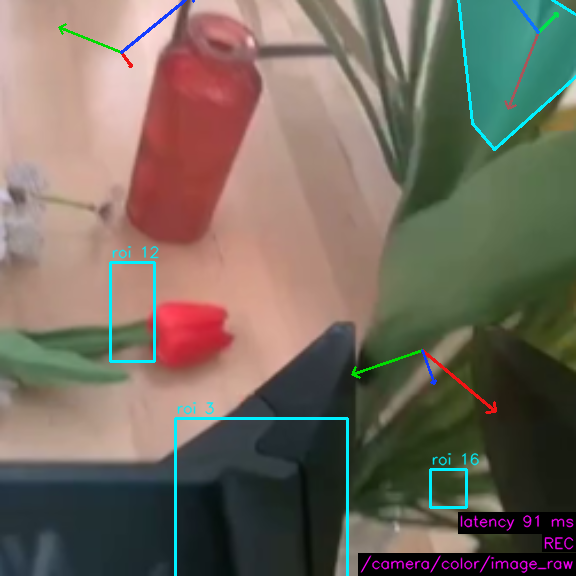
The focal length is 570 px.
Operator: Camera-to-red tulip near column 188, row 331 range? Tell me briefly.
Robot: That's 284 mm.
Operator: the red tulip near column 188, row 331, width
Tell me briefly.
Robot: roughly 37 mm
